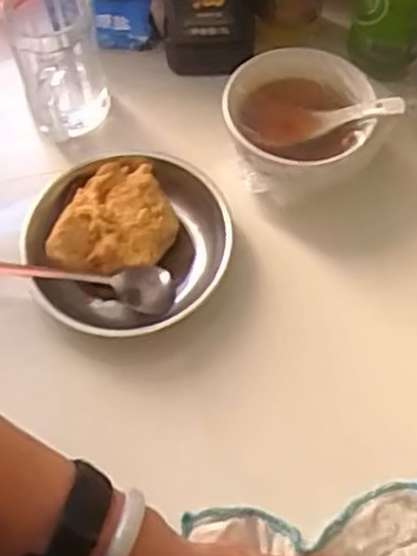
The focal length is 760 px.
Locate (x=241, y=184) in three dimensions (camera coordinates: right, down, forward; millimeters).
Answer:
(27, -79, 630)

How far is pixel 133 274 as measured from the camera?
0.59 meters

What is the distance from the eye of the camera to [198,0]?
2.068 ft

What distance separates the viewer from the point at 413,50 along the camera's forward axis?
2.195 feet

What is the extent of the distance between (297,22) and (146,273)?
0.941ft

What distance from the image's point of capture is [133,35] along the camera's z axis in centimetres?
69.1

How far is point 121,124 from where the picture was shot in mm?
689

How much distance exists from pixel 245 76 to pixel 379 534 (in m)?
0.36

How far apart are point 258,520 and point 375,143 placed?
0.29 meters

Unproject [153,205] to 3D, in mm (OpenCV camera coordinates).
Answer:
(-44, -59, 600)

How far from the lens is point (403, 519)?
528 millimetres

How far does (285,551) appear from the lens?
51.7cm

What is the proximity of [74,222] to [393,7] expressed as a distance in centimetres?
32.9

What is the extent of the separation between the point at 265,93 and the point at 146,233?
0.17 meters

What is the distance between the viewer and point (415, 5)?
0.62 meters

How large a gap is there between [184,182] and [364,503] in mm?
282

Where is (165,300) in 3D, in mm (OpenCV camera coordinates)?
(-35, 16, 613)

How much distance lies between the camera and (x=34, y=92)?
0.62 m
